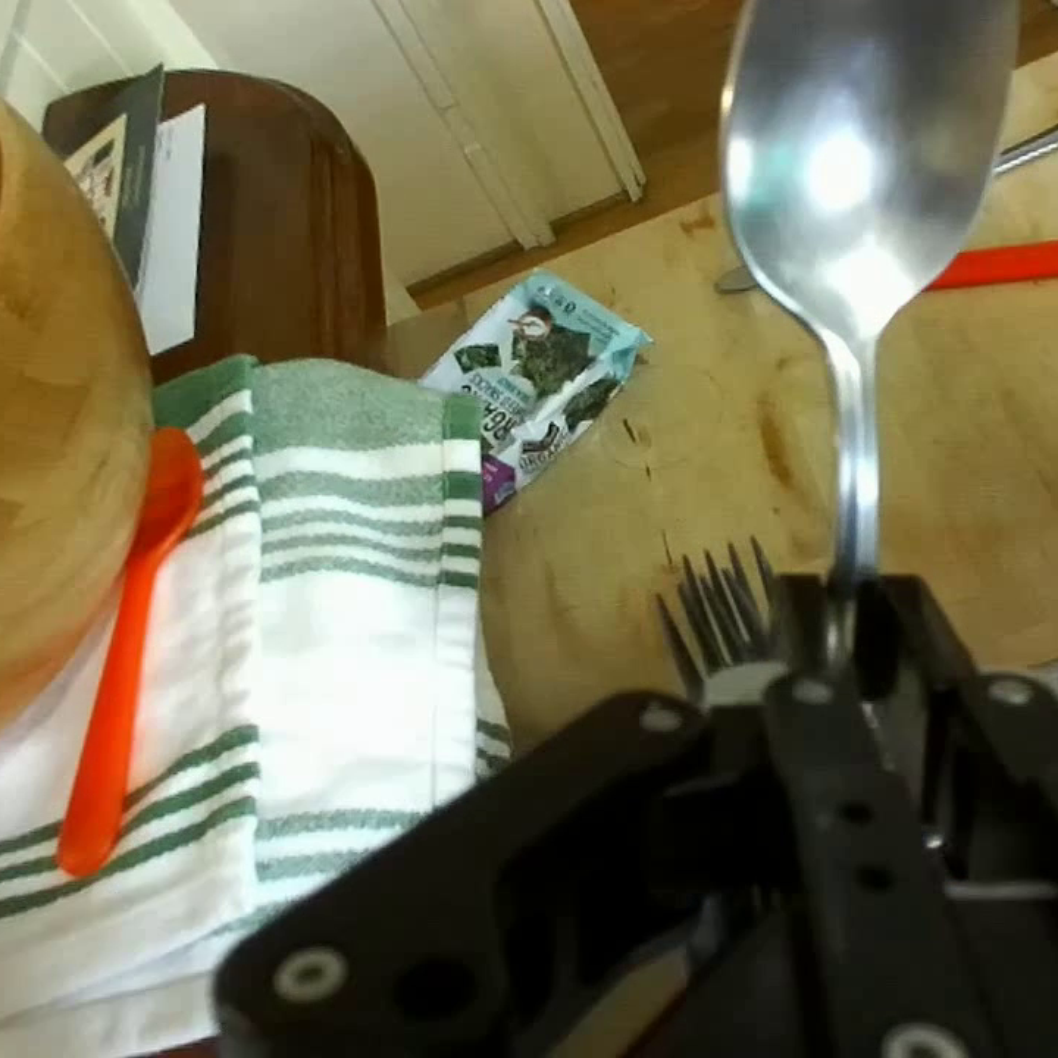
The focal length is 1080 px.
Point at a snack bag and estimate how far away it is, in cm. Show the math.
Location: (544, 375)
Endpoints: (473, 325), (580, 436)
Size in pixels = sqrt((580 - 473)^2 + (436 - 325)^2) = 154 px
Actual size: about 8.7 cm
Distance from the camera = focal length * actual size / size in pixels = 1080 * 8.7 / 154 = 61.0 cm
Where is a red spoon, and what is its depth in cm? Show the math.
Location: (116, 720)
Endpoints: (82, 876), (184, 432)
Size in pixels = sqrt((184 - 82)^2 + (876 - 432)^2) = 456 px
Actual size: about 15.5 cm
Distance from the camera = focal length * actual size / size in pixels = 1080 * 15.5 / 456 = 36.7 cm
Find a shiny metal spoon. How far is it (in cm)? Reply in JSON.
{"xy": [867, 177], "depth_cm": 15.7}
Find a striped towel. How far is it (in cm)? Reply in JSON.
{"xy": [359, 631], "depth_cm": 35.7}
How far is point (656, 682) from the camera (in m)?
0.491
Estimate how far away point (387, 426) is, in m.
0.401
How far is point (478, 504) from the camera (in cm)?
39.4
